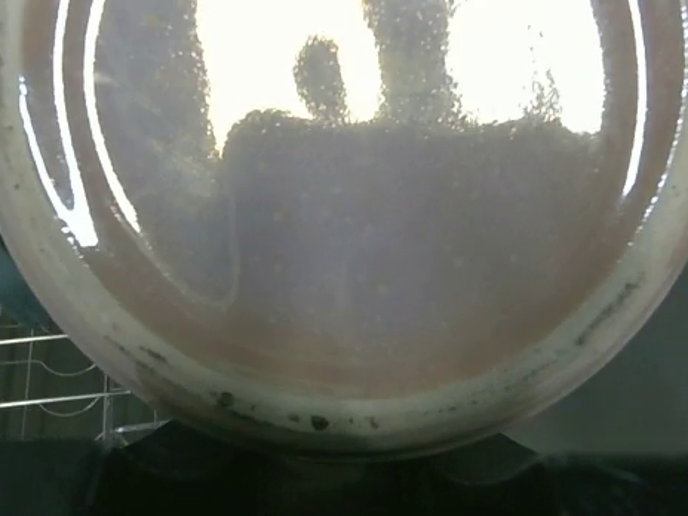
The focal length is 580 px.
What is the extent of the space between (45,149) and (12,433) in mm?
561

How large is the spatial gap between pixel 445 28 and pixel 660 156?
0.035 meters

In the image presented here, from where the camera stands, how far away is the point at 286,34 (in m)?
0.081

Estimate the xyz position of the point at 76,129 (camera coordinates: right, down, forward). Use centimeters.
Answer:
(-3.7, -1.8, 7.8)

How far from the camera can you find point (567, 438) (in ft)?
1.892

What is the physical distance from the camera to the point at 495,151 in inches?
3.22

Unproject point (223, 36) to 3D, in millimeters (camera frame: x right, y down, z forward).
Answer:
(-17, -31, 81)

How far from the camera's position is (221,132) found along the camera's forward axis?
0.081m

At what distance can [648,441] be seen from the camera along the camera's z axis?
22.74 inches

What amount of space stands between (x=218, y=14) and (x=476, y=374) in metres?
0.061

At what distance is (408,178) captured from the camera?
0.266 ft

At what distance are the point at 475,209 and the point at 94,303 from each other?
0.053 meters

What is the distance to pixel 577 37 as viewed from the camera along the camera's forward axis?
8.3 centimetres

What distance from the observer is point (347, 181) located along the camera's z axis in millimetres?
81

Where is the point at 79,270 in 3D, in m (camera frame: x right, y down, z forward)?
(-0.036, 0.002, 0.076)

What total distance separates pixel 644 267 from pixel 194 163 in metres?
0.064

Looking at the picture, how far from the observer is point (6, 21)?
0.250 feet

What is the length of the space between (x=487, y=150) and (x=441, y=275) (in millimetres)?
19
